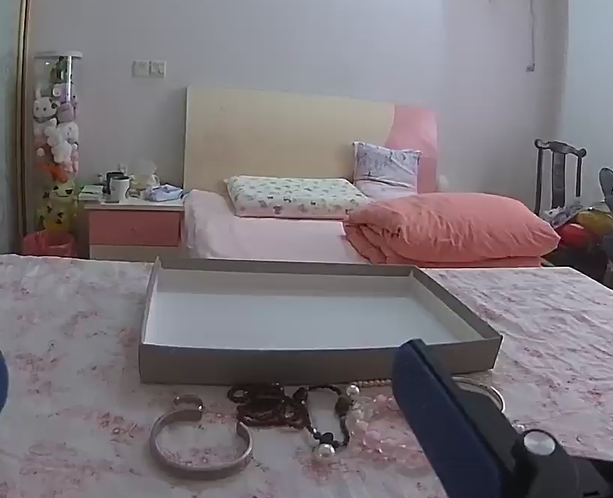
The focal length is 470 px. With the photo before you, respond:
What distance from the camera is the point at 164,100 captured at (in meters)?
2.237

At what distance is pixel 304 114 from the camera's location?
7.938 feet

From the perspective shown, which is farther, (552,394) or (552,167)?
(552,167)

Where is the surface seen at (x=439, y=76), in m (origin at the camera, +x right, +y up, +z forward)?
(0.868, 1.035, 2.678)

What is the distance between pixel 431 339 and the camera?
0.465 m

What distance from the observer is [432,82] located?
267.4cm

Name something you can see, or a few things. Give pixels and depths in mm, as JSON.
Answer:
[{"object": "open silver cuff", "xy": [200, 444], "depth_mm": 279}]

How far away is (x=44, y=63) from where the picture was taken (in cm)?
187.0

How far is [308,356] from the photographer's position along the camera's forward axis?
35.4 cm

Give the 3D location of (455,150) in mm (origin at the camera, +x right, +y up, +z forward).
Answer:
(978, 604, 2845)

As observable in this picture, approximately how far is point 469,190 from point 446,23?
108.2cm

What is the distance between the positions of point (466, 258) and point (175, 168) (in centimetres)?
156.9

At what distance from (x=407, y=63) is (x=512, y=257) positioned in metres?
1.544

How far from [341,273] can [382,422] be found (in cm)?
25.9

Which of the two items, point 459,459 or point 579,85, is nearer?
point 459,459

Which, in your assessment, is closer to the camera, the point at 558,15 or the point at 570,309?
the point at 570,309

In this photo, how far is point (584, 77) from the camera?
2.663m

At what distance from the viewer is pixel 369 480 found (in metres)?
0.268
